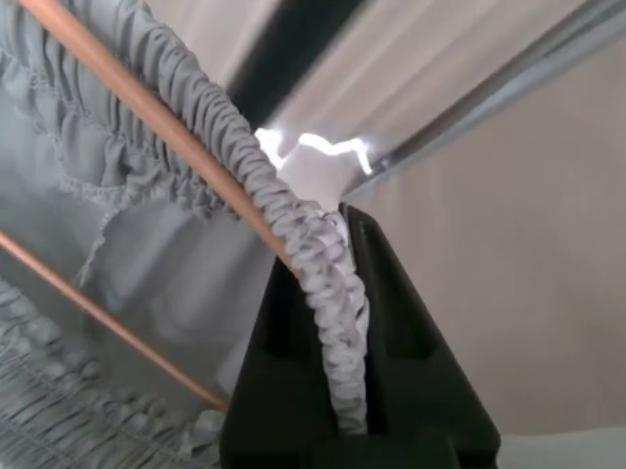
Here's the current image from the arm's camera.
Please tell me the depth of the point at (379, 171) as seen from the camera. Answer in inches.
62.4 inches
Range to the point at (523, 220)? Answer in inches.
45.4 inches
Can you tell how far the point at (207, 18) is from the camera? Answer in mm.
928 millimeters
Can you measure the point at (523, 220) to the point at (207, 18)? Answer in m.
0.901 meters
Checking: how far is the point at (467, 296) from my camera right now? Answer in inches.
50.0 inches
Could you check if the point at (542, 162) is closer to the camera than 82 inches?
yes
